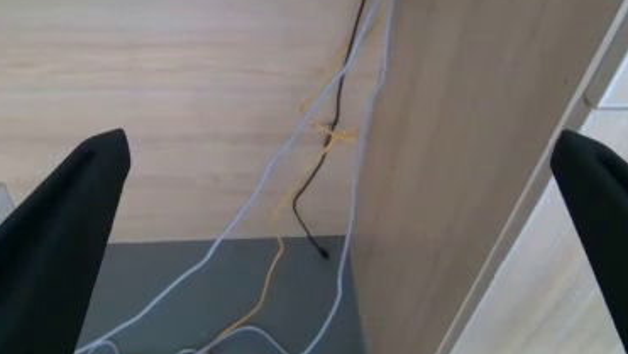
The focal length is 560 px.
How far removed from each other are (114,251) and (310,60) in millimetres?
620

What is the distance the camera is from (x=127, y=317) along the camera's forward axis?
110.5cm

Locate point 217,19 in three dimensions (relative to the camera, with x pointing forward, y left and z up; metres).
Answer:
(0.851, 0.143, 0.235)

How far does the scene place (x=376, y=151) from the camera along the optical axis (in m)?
0.963

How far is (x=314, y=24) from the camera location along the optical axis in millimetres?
871

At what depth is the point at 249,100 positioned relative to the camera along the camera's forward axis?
3.177ft

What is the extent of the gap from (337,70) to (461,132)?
0.369 m

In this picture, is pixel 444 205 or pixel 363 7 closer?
pixel 444 205

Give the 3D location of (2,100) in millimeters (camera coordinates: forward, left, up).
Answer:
(926, 510, 125)

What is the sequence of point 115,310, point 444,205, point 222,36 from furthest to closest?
point 115,310 > point 222,36 > point 444,205

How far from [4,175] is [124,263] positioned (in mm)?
289

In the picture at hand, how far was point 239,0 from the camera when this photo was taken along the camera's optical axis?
2.732 ft

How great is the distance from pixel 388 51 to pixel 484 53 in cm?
33.8

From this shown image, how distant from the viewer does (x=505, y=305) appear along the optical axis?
22.51 inches

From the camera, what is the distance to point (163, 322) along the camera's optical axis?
1.102 m

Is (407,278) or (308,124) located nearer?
(407,278)

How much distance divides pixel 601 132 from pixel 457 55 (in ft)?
0.813

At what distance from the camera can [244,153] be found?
1056 mm

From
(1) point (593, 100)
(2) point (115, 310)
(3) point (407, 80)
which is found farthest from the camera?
(2) point (115, 310)

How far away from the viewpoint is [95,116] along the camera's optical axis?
96.5cm

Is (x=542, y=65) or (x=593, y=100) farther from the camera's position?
(x=542, y=65)

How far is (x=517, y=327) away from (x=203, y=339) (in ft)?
2.148

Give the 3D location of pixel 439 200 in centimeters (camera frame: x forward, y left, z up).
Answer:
(67.6, -14.9, -2.9)
